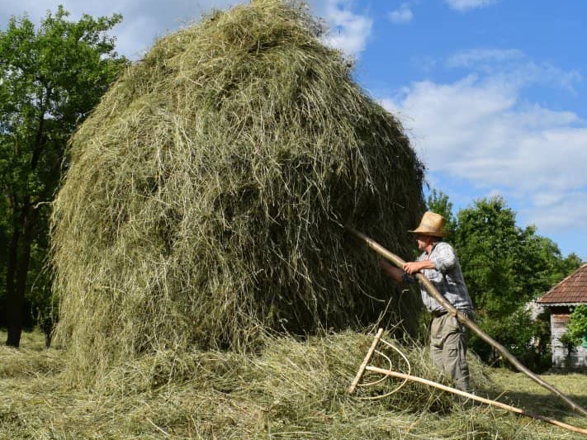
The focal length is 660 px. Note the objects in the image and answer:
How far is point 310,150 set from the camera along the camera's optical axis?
236 inches

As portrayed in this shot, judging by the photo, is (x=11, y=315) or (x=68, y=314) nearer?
(x=68, y=314)

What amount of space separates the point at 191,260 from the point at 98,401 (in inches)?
53.5

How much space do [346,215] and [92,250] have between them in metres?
2.46

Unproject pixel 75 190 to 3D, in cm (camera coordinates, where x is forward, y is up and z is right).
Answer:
(682, 31, -225)

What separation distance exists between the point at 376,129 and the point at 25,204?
470 inches

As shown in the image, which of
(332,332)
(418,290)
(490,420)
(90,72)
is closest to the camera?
(490,420)

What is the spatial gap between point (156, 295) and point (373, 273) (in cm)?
210

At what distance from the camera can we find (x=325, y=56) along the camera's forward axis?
6.76 metres

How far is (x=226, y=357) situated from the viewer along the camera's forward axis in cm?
560

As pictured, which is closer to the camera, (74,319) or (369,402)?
(369,402)

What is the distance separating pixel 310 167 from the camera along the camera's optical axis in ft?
19.8

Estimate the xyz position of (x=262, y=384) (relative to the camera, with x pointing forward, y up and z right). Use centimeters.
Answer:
(526, -130, -24)

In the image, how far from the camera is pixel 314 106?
613 centimetres

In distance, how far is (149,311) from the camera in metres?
5.82

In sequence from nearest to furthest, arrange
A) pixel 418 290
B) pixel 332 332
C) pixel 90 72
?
pixel 332 332 < pixel 418 290 < pixel 90 72

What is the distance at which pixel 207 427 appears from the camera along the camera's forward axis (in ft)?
15.2

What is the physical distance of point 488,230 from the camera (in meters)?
41.3

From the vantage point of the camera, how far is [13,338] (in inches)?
627

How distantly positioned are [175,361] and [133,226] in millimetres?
1276

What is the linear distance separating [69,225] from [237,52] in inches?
96.7

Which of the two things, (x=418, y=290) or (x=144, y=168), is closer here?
(x=144, y=168)

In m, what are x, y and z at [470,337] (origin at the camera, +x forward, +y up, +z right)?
(20.30, -3.61, 5.45)
